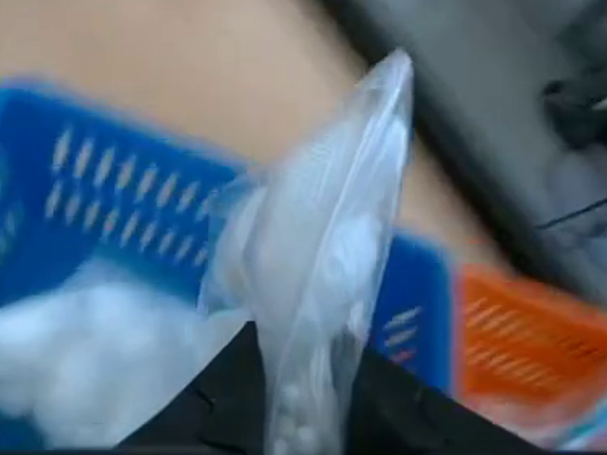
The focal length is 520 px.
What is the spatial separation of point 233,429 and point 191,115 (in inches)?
7.50

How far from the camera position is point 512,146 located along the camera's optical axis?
1.804 metres

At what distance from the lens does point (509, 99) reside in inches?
75.76

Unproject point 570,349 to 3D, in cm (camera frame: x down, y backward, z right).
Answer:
(4.5, -20.4, 9.8)

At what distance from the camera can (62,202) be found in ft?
0.544

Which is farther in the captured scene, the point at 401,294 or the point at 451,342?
the point at 401,294

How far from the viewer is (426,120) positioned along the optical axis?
11.16 inches

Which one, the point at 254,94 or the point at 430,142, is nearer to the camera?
the point at 254,94

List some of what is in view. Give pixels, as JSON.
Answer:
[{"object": "cotton bag", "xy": [318, 267]}]

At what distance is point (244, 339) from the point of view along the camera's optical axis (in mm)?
94

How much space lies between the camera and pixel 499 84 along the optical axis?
1.937m

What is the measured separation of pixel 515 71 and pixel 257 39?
6.474 feet

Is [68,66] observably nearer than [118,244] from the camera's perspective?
No

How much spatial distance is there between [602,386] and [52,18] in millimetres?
267

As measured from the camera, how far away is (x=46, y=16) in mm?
221

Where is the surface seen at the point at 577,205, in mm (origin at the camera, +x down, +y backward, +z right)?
(-67, -1809, 875)

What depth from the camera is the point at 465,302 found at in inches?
7.48

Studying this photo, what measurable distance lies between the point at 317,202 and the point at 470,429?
50 millimetres
